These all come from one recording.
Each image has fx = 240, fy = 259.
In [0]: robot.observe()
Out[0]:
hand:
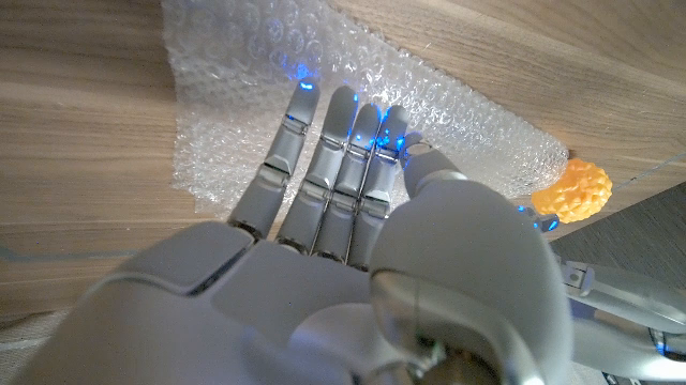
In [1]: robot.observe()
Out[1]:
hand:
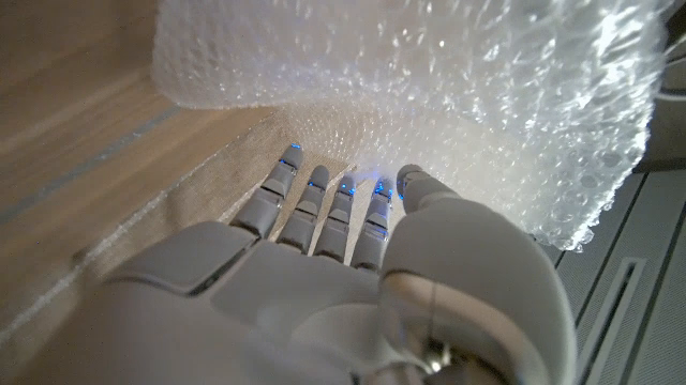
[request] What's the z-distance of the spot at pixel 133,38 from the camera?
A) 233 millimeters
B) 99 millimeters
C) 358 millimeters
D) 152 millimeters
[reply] D)
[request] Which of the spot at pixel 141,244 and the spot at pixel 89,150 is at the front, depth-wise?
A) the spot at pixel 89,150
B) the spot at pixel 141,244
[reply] A)
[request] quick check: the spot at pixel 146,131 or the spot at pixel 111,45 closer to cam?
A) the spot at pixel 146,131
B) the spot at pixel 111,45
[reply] B)
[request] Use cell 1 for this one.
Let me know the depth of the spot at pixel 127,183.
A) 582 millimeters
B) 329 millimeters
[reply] B)
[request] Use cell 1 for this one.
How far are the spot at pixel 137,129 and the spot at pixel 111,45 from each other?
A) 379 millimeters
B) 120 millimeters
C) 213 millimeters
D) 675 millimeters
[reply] B)
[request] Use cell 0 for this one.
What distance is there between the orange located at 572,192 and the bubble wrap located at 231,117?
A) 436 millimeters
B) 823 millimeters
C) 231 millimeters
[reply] A)
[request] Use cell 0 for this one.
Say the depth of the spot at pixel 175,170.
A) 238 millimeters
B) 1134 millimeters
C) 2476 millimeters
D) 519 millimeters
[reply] A)
